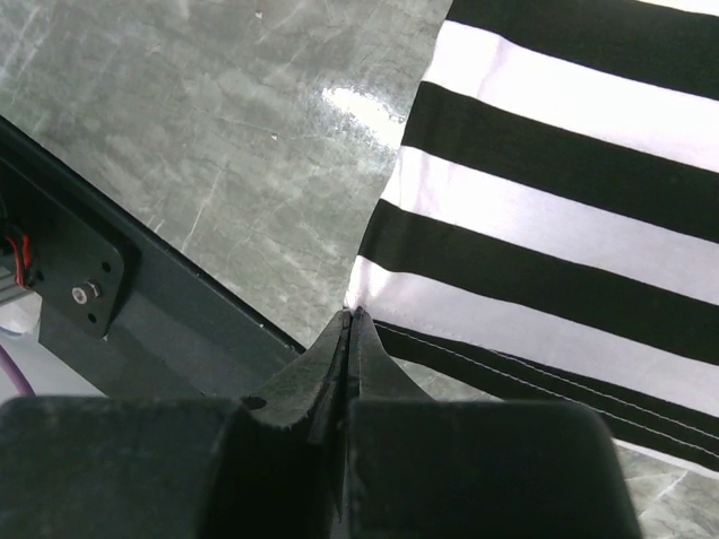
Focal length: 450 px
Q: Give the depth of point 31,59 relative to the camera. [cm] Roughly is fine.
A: 21 centimeters.
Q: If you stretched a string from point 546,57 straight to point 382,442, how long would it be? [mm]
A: 142 millimeters.
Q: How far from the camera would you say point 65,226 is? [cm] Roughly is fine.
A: 23 centimeters.
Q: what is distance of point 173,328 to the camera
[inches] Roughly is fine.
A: 10 inches.
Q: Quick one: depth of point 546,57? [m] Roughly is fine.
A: 0.14 meters.
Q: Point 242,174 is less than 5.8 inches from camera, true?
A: No.
